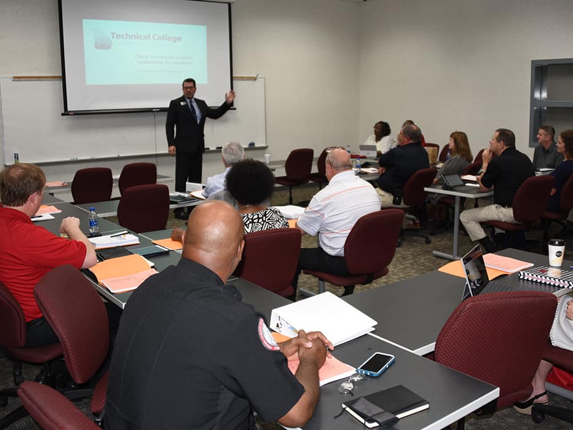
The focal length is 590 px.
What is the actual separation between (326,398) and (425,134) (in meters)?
9.00

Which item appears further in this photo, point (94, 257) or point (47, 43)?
point (47, 43)

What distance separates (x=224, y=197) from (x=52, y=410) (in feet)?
9.83

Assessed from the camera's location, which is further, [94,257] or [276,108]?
[276,108]

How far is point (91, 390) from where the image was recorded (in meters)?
3.13

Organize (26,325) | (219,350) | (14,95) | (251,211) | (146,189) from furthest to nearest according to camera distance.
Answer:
(14,95), (146,189), (251,211), (26,325), (219,350)

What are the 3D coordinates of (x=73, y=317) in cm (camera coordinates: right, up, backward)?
(-84, -40, -236)

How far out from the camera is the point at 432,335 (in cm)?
226

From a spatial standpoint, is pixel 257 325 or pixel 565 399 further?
pixel 565 399

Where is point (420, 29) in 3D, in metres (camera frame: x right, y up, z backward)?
(2.30, 3.17, -10.06)

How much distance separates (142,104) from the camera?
29.2 ft

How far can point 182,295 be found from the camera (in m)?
1.51

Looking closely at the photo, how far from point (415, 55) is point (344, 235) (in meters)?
7.12

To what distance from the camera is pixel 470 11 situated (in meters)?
9.25

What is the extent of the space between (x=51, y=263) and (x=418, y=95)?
8445 mm

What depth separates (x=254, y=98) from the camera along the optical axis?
33.0ft

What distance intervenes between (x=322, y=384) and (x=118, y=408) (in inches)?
24.1

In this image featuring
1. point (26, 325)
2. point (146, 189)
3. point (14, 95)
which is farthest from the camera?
point (14, 95)

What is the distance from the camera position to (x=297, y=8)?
10.4 metres

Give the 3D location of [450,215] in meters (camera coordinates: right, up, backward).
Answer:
(2.17, -0.01, -7.77)

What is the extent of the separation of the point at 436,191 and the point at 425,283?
3452 millimetres

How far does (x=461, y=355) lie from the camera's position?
2.00 m

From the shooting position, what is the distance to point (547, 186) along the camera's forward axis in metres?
5.54
